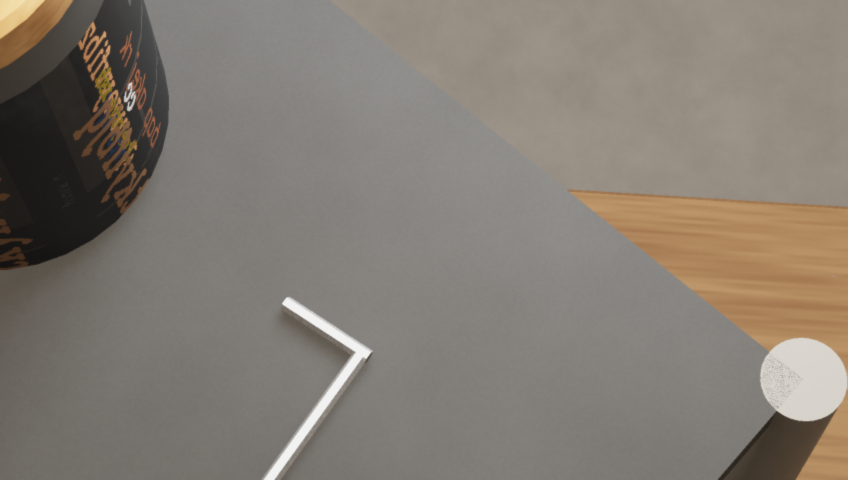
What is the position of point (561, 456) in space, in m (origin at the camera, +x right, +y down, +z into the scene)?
(0.032, 0.050, 0.500)

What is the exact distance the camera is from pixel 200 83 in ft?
1.755

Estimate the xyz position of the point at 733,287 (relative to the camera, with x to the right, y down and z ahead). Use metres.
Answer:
(0.145, 0.022, 1.007)

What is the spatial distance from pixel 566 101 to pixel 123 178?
1532mm

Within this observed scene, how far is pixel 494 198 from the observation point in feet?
1.716

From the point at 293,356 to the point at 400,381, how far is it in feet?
0.086

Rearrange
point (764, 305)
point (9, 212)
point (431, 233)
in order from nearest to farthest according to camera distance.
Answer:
point (9, 212) → point (431, 233) → point (764, 305)

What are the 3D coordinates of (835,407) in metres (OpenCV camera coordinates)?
(0.096, 0.039, 0.503)

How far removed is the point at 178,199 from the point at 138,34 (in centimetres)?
6.0

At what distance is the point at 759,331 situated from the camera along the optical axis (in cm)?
99.9

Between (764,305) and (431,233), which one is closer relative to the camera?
(431,233)

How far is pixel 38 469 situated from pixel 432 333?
97mm

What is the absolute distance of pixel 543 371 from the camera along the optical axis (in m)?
0.507

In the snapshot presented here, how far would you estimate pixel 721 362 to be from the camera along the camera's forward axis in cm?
50.7

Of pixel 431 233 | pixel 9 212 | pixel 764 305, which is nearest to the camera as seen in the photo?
pixel 9 212

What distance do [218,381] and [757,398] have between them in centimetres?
12.7

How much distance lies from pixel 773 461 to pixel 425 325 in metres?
0.097

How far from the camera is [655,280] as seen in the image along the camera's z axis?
515 millimetres

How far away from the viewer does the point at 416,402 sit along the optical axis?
1.657ft

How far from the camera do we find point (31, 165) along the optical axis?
0.464m

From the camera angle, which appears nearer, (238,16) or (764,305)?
(238,16)

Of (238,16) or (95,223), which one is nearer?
(95,223)

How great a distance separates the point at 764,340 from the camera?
99.8cm
